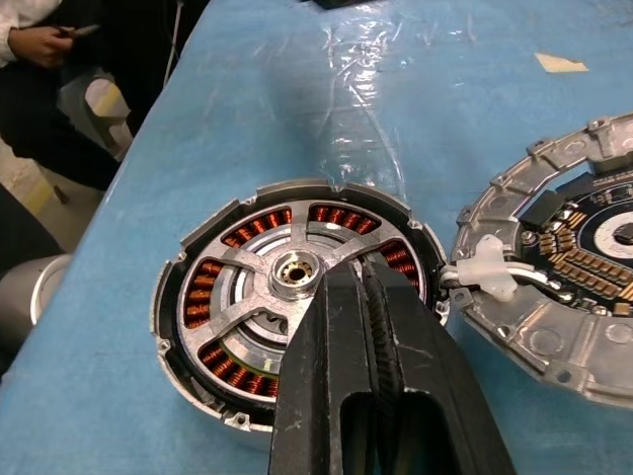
Can you estimate how far the housing seen at (171, 298) is from the rotor seen at (288, 272) in centimetres? No need to be exact. Spell it out.
=> four centimetres
Along the viewing direction, how far away is the housing seen at (171, 298) in centimetres? No need to be exact. Spell it out.
=> fourteen centimetres
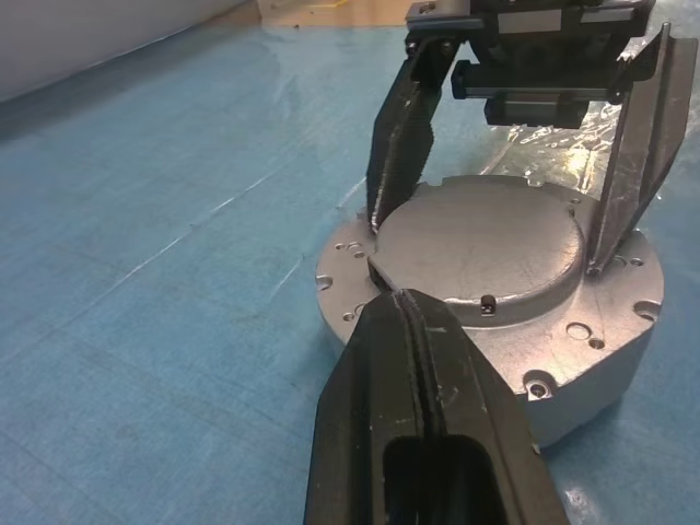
Can you estimate how far the point at (147, 171) is from the motor housing seen at (591, 350) in centimetres? No need to be exact. Spell it out.
=> thirty-one centimetres
Along the viewing direction, how far away is the point at (422, 26) in centimetres? No need to be exact. Spell it out.
=> sixteen centimetres
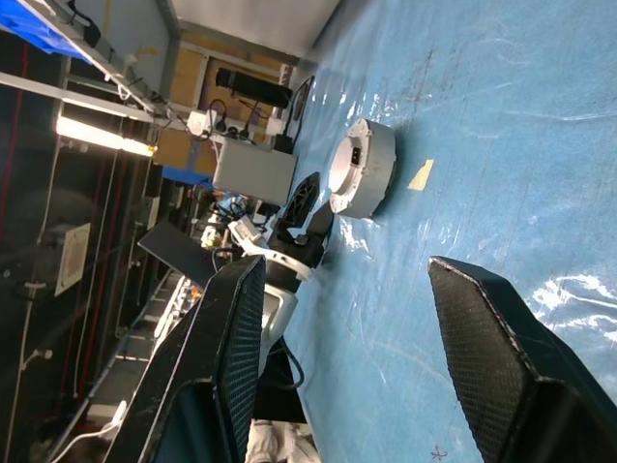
Can you estimate how far the housing seen at (361, 169) is from the point at (432, 364) in centimetres? No need to be exact. Spell it out.
=> sixteen centimetres
Along the viewing direction, how far away is the point at (396, 199) in centimetres? No need to be exact. Spell it out.
=> thirty-four centimetres
